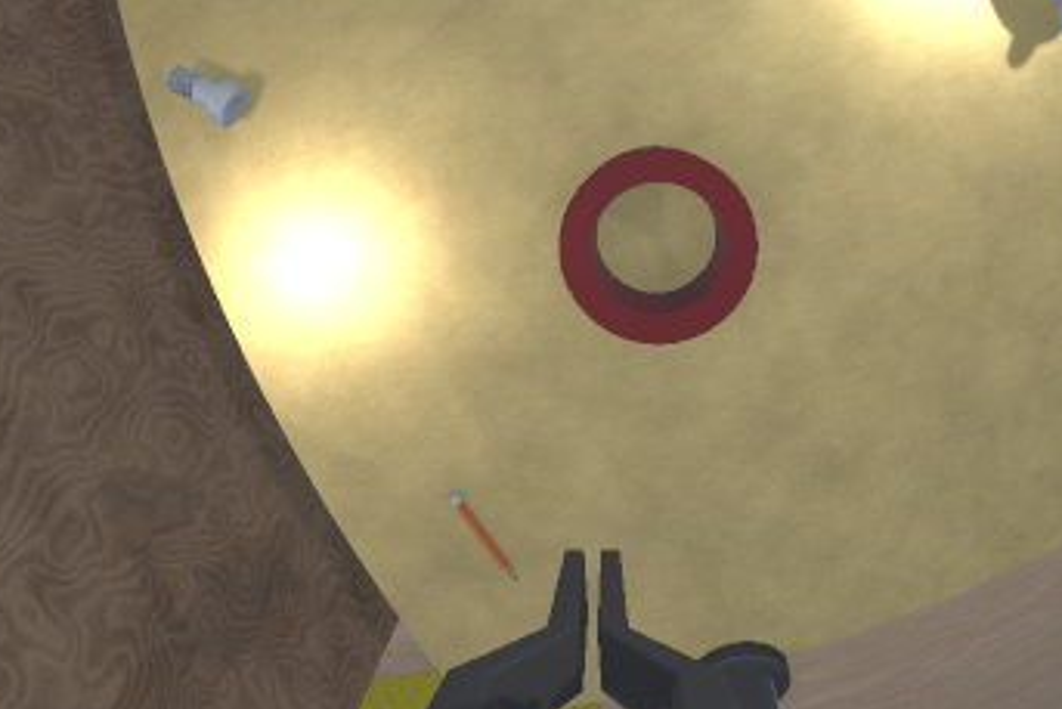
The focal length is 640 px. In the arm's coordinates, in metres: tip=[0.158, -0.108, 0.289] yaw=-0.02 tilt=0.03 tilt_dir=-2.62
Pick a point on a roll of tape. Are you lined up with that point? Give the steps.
Roll of tape: pixel (667, 304)
Where the gripper would land: (619, 325)
Error right in the image ≈ 0.029 m
Error up in the image ≈ 0.007 m
Image right, in the arm's axes = (cos(yaw), sin(yaw)) = (cos(-0.02), sin(-0.02)) = (1.000, -0.020)
Image up, in the arm's axes = (-sin(yaw), cos(yaw)) = (0.020, 1.000)
Move = error right * image right + error up * image up = 0.029 * (1.000, -0.020) + 0.007 * (0.020, 1.000) = (0.029, 0.006) m
New position = tip + move = (0.158, -0.108) + (0.029, 0.006) = (0.187, -0.102) m
Length of the move = sqrt(0.029^2 + 0.006^2) = 0.030 m
Lined up (within 0.02 m)? 0.030 >= 0.02, so no
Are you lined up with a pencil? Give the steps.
Pencil: pixel (481, 534)
Where the gripper would land: (619, 325)
Error right in the image ≈ -0.112 m
Error up in the image ≈ -0.180 m
Image right, in the arm's axes = (cos(yaw), sin(yaw)) = (cos(-0.02), sin(-0.02)) = (1.000, -0.020)
Image up, in the arm's axes = (-sin(yaw), cos(yaw)) = (0.020, 1.000)
Move = error right * image right + error up * image up = -0.112 * (1.000, -0.020) + (-0.180) * (0.020, 1.000) = (-0.116, -0.178) m
New position = tip + move = (0.158, -0.108) + (-0.116, -0.178) = (0.042, -0.286) m
Length of the move = sqrt((-0.116)^2 + (-0.178)^2) = 0.212 m
Lined up (within 0.02 m)? 0.212 >= 0.02, so no
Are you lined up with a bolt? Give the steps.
Bolt: pixel (212, 97)
Where the gripper would land: (619, 325)
Error right in the image ≈ -0.271 m
Error up in the image ≈ 0.158 m
Image right, in the arm's axes = (cos(yaw), sin(yaw)) = (cos(-0.02), sin(-0.02)) = (1.000, -0.020)
Image up, in the arm's axes = (-sin(yaw), cos(yaw)) = (0.020, 1.000)
Move = error right * image right + error up * image up = -0.271 * (1.000, -0.020) + 0.158 * (0.020, 1.000) = (-0.268, 0.163) m
New position = tip + move = (0.158, -0.108) + (-0.268, 0.163) = (-0.110, 0.055) m
Length of the move = sqrt((-0.268)^2 + 0.163^2) = 0.314 m
Lined up (within 0.02 m)? 0.314 >= 0.02, so no
